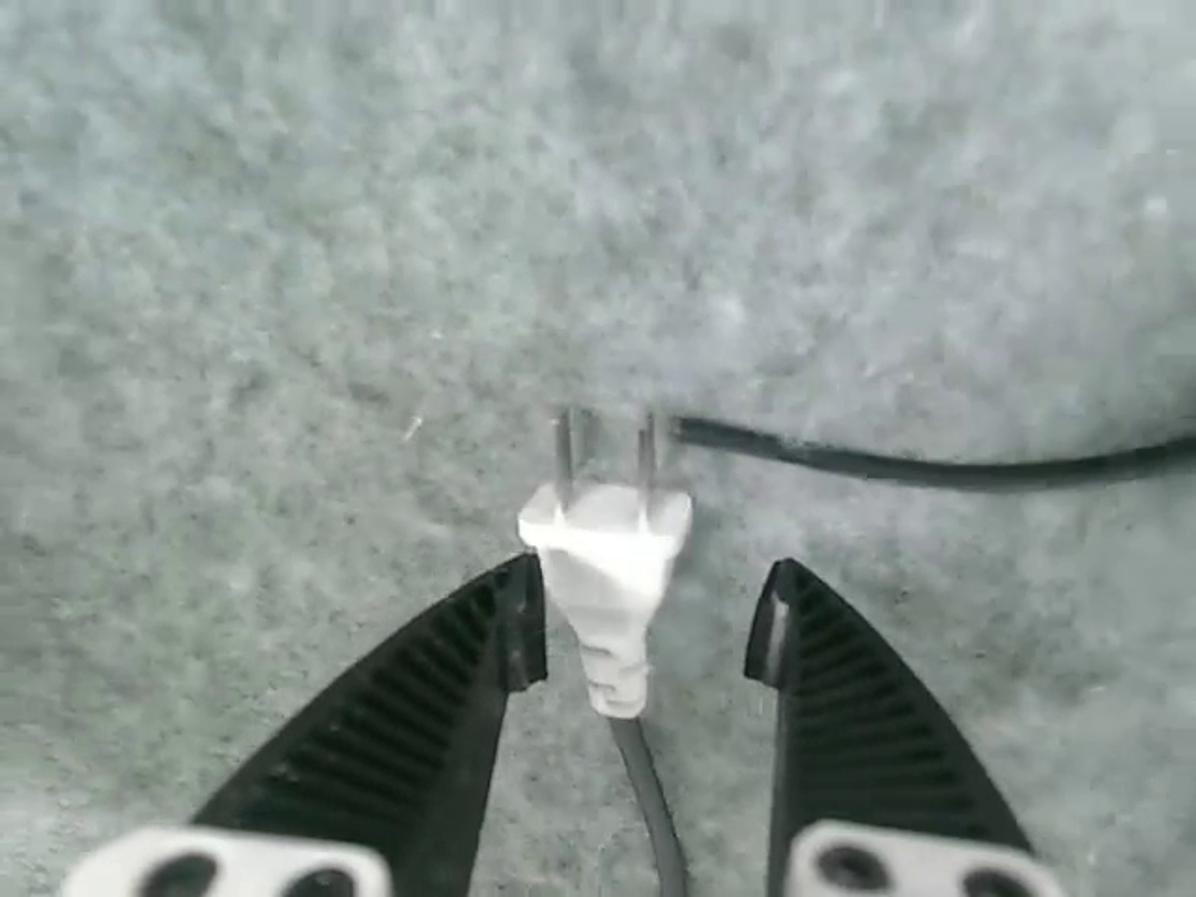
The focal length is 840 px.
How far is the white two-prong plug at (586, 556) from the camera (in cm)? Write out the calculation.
Actual span: about 2.2 cm
Edge pixels: (524, 541), (669, 577)
Apparent span = sqrt((669 - 524)^2 + (577 - 541)^2) = 149 px
Depth = focal length * actual span / apparent span = 840 * 2.2 / 149 = 12.4 cm
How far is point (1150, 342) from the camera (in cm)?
11.5
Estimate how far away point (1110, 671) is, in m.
0.14
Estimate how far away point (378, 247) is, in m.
0.12
